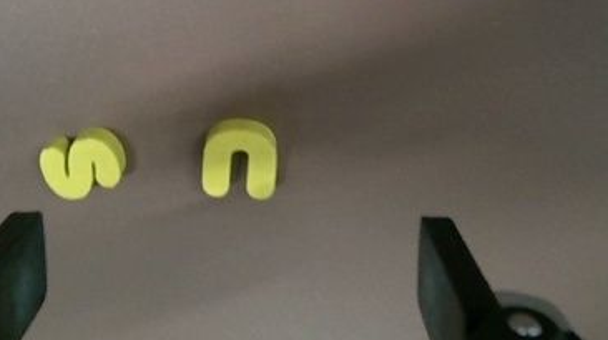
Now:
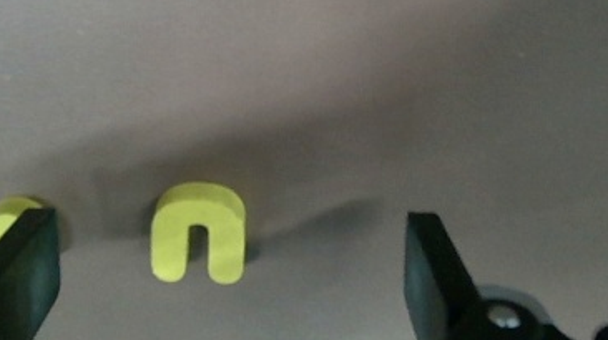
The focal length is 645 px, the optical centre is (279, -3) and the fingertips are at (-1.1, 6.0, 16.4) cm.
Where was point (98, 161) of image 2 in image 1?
[163, 98]
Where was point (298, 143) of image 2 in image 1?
[322, 87]
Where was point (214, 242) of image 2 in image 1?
[252, 165]
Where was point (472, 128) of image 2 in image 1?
[459, 81]
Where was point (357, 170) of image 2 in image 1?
[369, 110]
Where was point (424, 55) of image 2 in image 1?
[422, 22]
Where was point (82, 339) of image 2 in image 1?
[142, 243]
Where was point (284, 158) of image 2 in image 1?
[310, 99]
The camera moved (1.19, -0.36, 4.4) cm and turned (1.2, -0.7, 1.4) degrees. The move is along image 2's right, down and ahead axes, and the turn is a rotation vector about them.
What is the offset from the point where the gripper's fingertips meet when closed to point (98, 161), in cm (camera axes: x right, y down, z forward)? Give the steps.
Match in image 1: (163, 98)
Lens distortion: small
Without the rotation = (163, 98) rotated by (-1.2, 0.7, -1.4) degrees = (173, 114)
Parallax in x = 173 - 98 = 75 px
Pixels from centre = 173 - 279 = -106 px
Depth = (focal length × move right - pixels from centre × move ahead) / parallax = (645 × 1.19 - (-106) × 4.4) / 75 = (767.55 - (-466.4)) / 75 = 1233.95 / 75 = 16.5 cm
Right of the camera = (x - centre x) × depth / focal length = (98 - 279) × 16.5 / 645 = -4.6 cm
Down from the camera = (y - centre y) × depth / focal length = (161 - (-3)) × 16.5 / 645 = 4.2 cm
Offset = (right, down, depth) - fingertips = (-4.6, 4.2, 16.5) - (-1.1, 6.0, 16.4) = (-3.5, -1.8, 0.1) cm
Would the fingertips close on that exact spot? no
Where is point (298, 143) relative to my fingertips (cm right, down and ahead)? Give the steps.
Match in image 1: (322, 87)
Lens distortion: small
Without the rotation = (322, 87) rotated by (-1.2, 0.7, -1.4) degrees = (332, 100)
Parallax in y = 100 - 143 = -43 px
Pixels from centre = 100 - (-3) = 103 px
Depth = (focal length × move down - pixels from centre × move ahead) / parallax = (645 × (-0.36) - 103 × 4.4) / (-43) = (-232.2 - 453.2) / (-43) = -685.4 / (-43) = 15.9 cm
Right of the camera = (x - centre x) × depth / focal length = (298 - 279) × 15.9 / 645 = 0.5 cm
Down from the camera = (y - centre y) × depth / focal length = (143 - (-3)) × 15.9 / 645 = 3.6 cm
Offset = (right, down, depth) - fingertips = (0.5, 3.6, 15.9) - (-1.1, 6.0, 16.4) = (1.6, -2.4, -0.5) cm
Would the fingertips close on that exact spot? no
